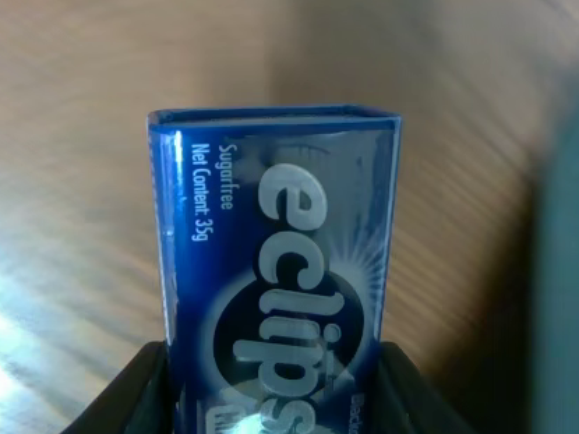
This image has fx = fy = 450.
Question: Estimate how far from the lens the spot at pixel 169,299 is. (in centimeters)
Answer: 7.0 cm

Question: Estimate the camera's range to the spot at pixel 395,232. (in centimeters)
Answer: 21.9 cm

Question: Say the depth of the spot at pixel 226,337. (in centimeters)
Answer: 7.2 cm

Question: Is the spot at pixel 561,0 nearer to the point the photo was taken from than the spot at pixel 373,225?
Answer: no

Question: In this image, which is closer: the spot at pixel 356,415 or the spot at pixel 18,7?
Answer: the spot at pixel 356,415

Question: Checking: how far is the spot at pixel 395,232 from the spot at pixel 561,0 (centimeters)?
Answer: 16.1 cm

